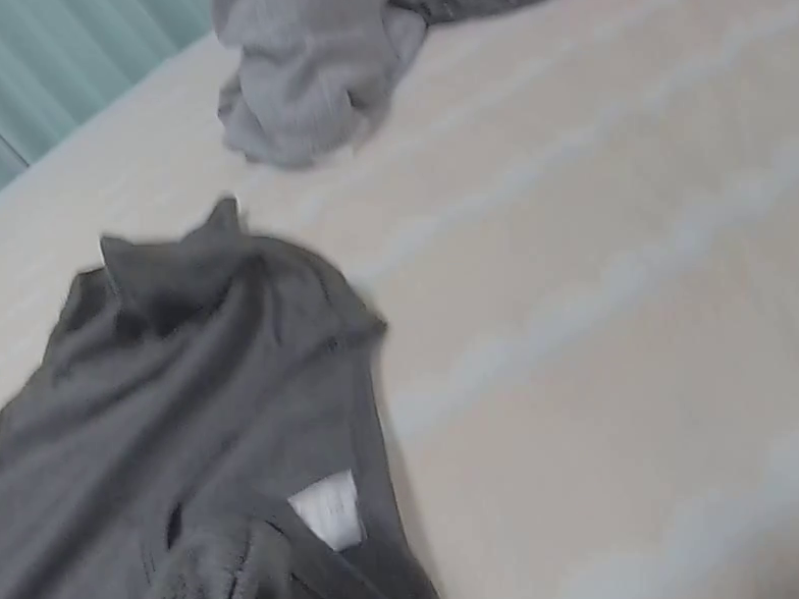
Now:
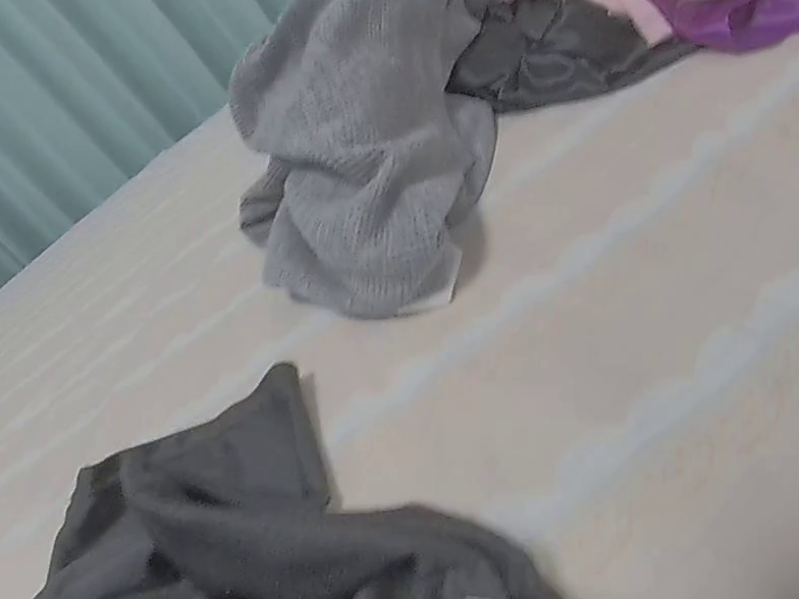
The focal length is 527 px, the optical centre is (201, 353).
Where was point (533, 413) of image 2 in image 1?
[382, 214]
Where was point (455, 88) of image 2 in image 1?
[395, 3]
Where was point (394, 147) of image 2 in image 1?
[315, 39]
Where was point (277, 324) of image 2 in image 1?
[233, 178]
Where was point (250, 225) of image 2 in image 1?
[224, 110]
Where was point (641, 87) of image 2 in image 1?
[542, 6]
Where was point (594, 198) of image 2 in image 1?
[472, 84]
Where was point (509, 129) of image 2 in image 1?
[434, 38]
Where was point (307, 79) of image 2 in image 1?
out of view
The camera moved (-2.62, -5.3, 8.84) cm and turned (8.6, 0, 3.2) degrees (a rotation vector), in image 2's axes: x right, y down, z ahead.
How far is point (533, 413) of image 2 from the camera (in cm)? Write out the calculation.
Match in image 1: (382, 214)
Lens distortion: too large to triangulate
Depth by eye ≈ 15.3 cm
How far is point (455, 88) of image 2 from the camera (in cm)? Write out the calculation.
Match in image 1: (395, 3)
Lens distortion: too large to triangulate
Depth by eye ≈ 29.8 cm
